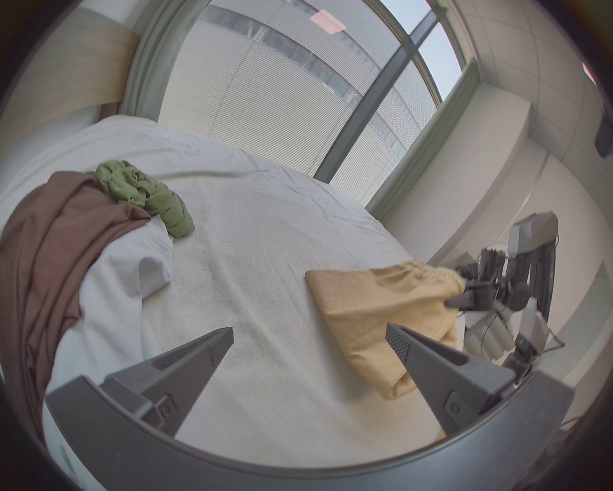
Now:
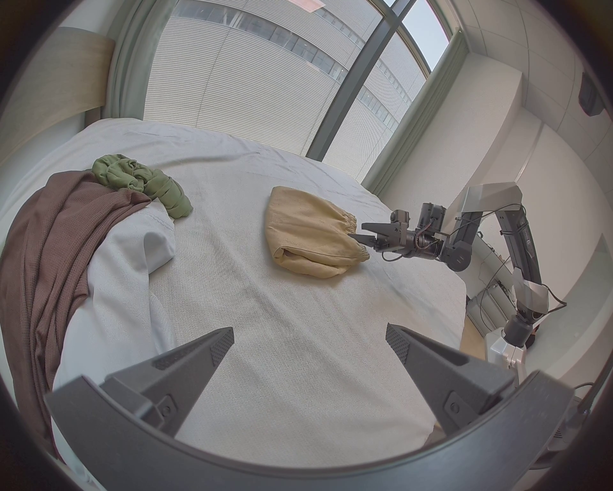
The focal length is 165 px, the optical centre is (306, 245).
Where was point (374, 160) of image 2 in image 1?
[381, 185]
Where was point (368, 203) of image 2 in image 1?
[372, 230]
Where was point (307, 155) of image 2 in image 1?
[315, 176]
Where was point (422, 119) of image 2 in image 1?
[430, 147]
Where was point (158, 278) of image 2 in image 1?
[152, 304]
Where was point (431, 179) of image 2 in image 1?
[435, 207]
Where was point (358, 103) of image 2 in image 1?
[369, 128]
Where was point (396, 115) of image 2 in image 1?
[404, 142]
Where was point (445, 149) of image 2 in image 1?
[451, 178]
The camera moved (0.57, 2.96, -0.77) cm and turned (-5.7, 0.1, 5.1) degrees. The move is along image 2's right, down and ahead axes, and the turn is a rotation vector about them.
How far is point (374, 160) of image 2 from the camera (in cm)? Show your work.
Same point in image 1: (381, 185)
Lens distortion: too large to triangulate
Estimated depth ≈ 166.8 cm
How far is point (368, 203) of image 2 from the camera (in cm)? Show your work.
Same point in image 1: (372, 230)
Lens distortion: small
With the camera's turn undone = (372, 230) rotated by (5.7, -0.1, -5.1) degrees = (370, 207)
Shift in y = 207 − 203 = 4 px, too small to triangulate
Estimated depth ≈ 93.9 cm
